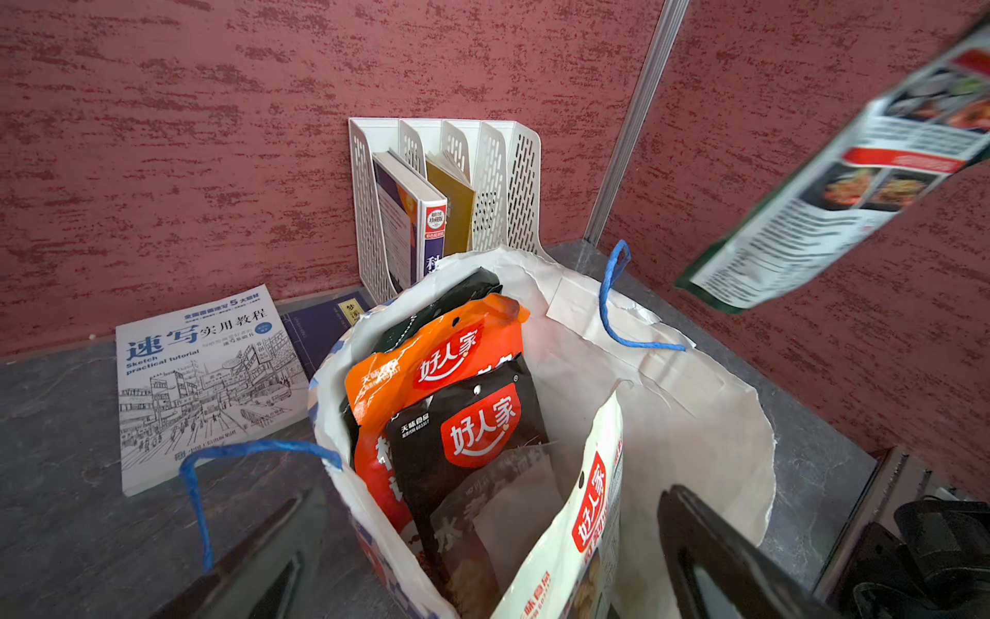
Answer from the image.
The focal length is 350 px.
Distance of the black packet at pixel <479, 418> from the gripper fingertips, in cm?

Approximately 23.1 cm.

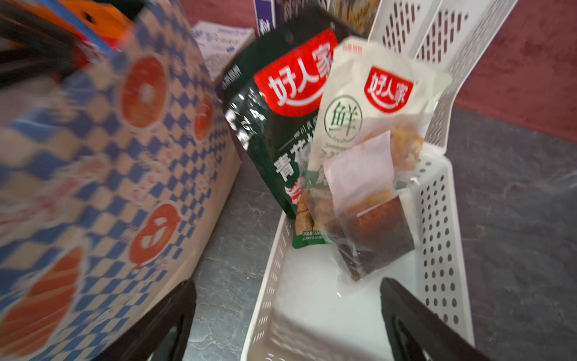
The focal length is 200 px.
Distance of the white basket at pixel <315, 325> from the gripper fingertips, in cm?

Approximately 22.3 cm.

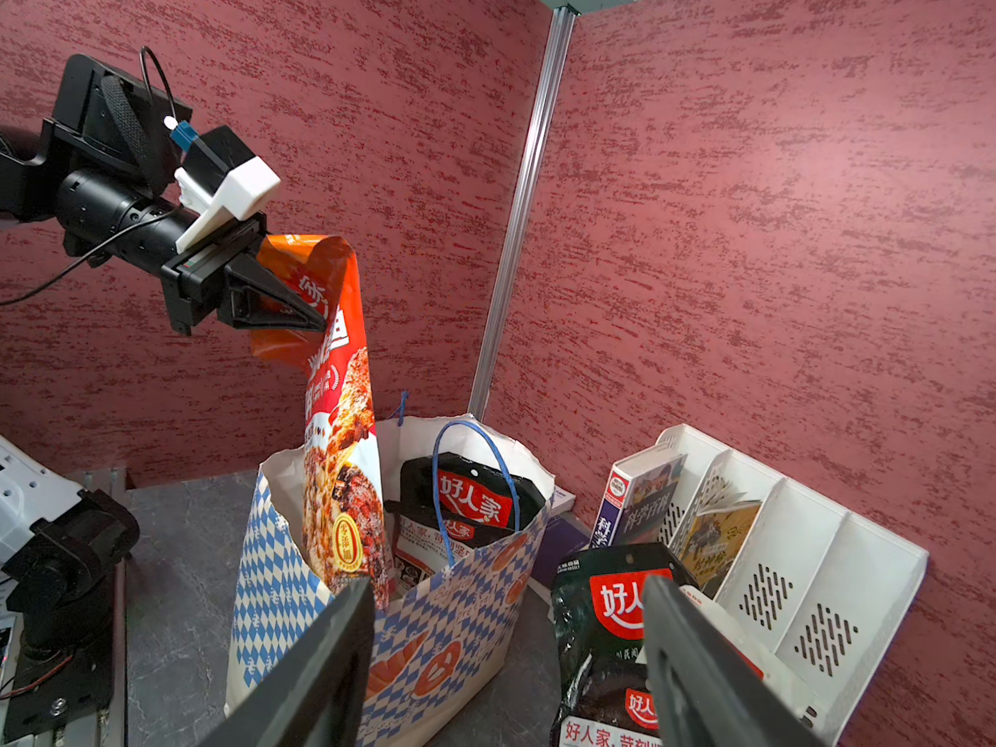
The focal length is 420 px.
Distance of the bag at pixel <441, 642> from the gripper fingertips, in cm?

Approximately 31.1 cm.

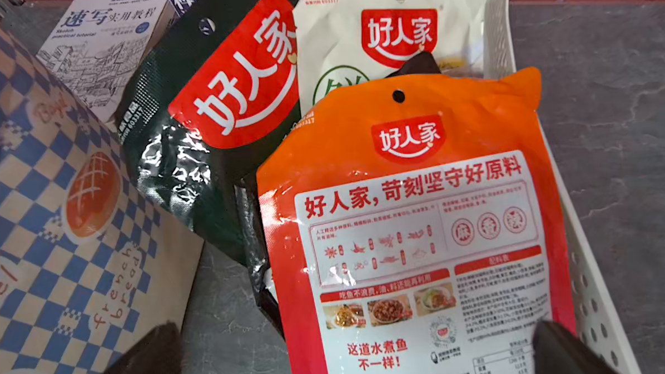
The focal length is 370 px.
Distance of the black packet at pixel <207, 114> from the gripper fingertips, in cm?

Approximately 16.5 cm.

